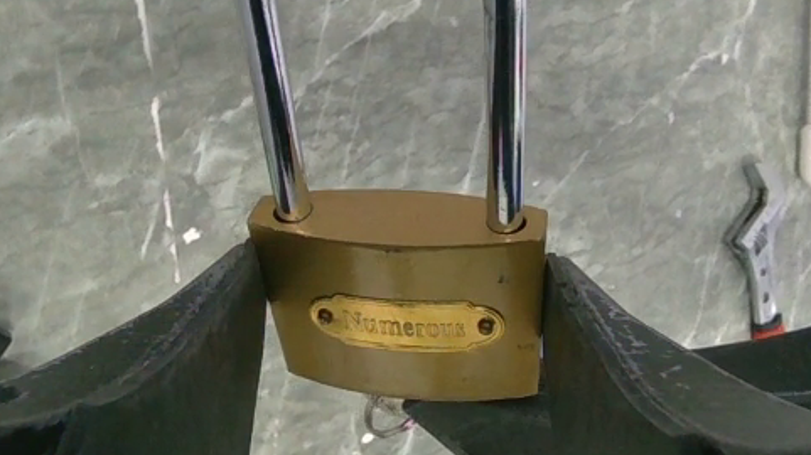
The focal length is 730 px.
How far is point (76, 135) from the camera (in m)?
0.298
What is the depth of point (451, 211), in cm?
13.8
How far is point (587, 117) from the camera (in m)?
0.458
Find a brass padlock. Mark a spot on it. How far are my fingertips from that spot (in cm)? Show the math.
Where the fingertips would meet: pixel (411, 267), depth ≈ 14.9 cm
Brass padlock: pixel (400, 268), depth ≈ 13.3 cm
Ahead = object depth - fingertip depth = 13.3 - 14.9 = -1.6 cm
Right of the fingertips ≈ -0.1 cm
Down from the fingertips ≈ -0.2 cm
Total distance = √(ahead² + right² + down²) = √((-1.6)² + (-0.1)² + (-0.2)²) = 1.6 cm
